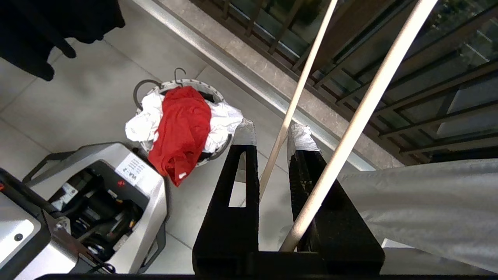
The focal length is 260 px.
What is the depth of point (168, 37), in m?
1.440
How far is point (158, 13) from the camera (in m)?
1.348
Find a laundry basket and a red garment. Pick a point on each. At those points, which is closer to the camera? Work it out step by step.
Laundry basket: at (208, 91), depth ≈ 111.5 cm
Red garment: at (184, 128), depth ≈ 100.0 cm
Comparison: 100.0 < 111.5
Closer to the camera: red garment
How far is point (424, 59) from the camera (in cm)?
78.7
